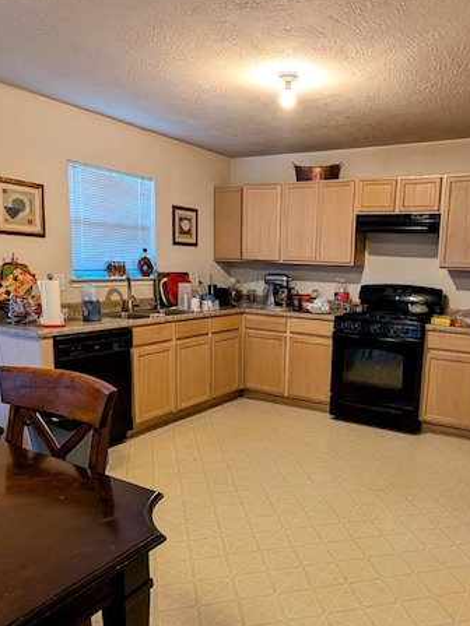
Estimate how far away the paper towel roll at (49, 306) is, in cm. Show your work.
Edges: (50, 279), (52, 327)
Actual size ~ 31.4 cm
Size in pixels = sqrt((52 - 50)**2 + (327 - 279)**2) = 48 px
Focal length ~ 500 px
Depth = focal length * actual size / size in pixels = 500 * 31.4 / 48 = 327.1 cm
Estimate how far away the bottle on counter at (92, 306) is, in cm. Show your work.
Edges: (89, 284), (92, 322)
Actual size ~ 28.4 cm
Size in pixels = sqrt((92 - 89)**2 + (322 - 284)**2) = 38 px
Depth = focal length * actual size / size in pixels = 500 * 28.4 / 38 = 373.7 cm
